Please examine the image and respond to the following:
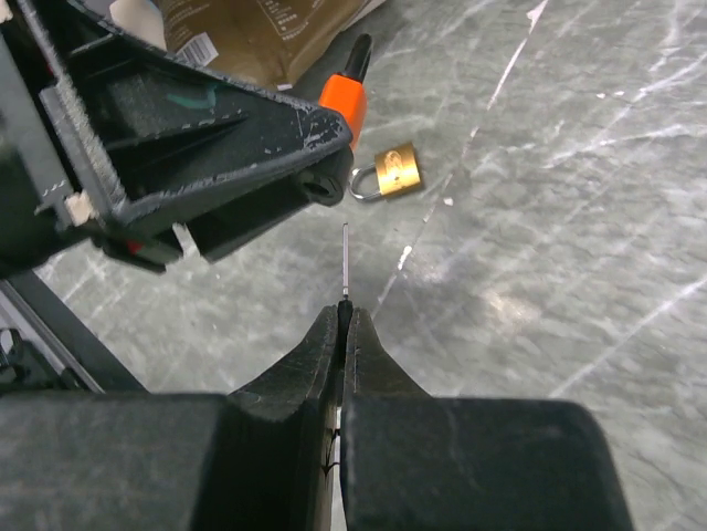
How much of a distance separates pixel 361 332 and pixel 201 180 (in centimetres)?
7.8

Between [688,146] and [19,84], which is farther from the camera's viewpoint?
[688,146]

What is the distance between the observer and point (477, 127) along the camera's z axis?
1.047 feet

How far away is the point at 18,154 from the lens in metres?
0.144

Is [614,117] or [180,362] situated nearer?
[614,117]

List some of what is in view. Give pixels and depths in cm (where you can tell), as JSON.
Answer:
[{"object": "small brass padlock", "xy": [394, 170], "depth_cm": 32.4}, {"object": "key", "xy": [346, 259]}]

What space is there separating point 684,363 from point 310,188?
8.49 inches

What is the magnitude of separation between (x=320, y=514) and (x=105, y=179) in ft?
0.363

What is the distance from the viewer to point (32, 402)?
0.034m

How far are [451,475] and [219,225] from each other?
18.8 cm

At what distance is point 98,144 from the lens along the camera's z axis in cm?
13.0

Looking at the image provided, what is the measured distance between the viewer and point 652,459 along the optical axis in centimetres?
22.3

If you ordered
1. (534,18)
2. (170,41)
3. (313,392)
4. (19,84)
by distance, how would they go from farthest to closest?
1. (170,41)
2. (534,18)
3. (19,84)
4. (313,392)

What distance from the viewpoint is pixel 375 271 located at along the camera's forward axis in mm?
320

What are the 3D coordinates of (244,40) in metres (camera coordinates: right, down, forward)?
(-0.103, -0.196, 0.380)

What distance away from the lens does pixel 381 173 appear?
32.8 cm

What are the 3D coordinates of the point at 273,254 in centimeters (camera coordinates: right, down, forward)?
(-7.4, -0.7, 36.4)

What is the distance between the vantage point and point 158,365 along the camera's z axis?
38.3cm
